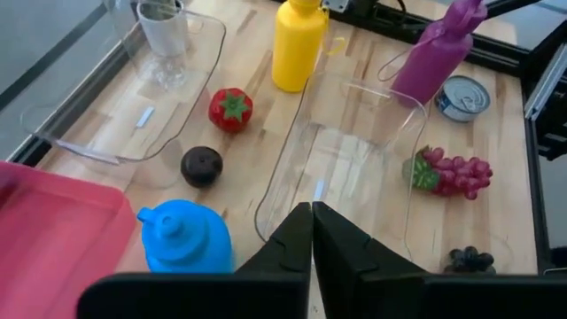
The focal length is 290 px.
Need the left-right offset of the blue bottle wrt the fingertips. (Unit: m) Left by 0.083 meters.
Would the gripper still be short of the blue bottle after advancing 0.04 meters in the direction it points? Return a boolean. True
